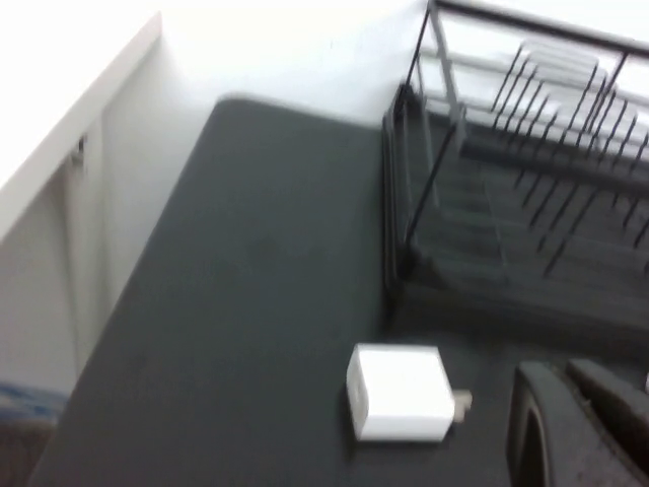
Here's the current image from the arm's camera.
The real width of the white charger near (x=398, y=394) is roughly 2 in.
